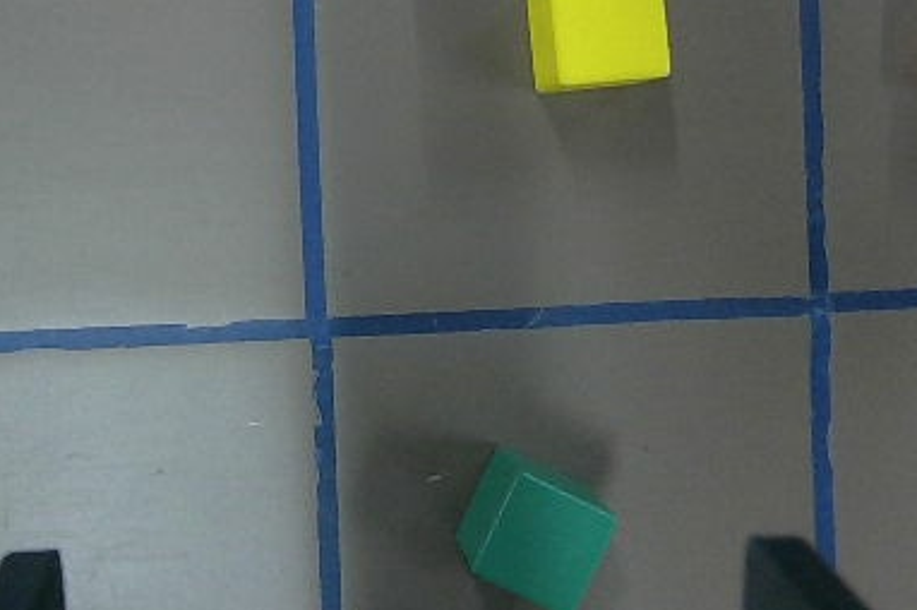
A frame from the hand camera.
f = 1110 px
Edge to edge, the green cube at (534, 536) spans 6.2 cm.
